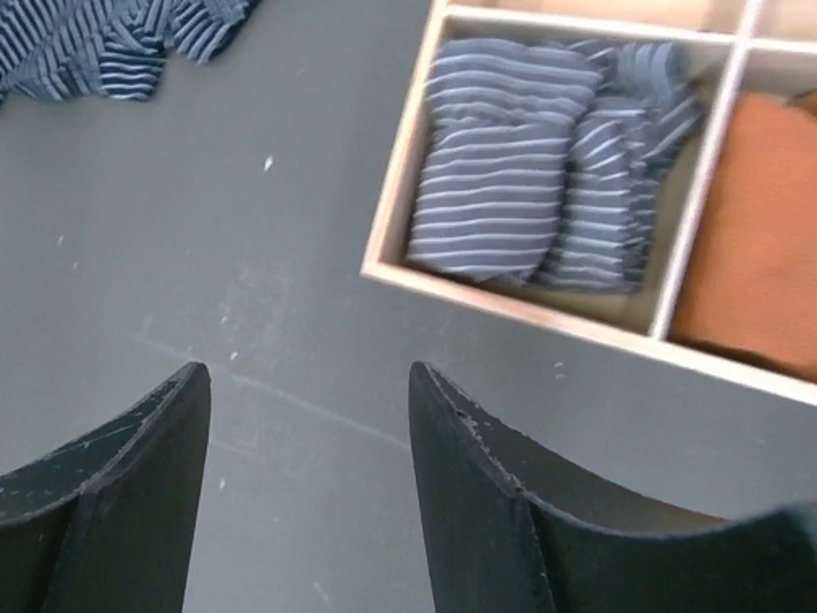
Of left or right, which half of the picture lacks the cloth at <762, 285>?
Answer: Left
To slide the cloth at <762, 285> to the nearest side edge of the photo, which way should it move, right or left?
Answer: Right
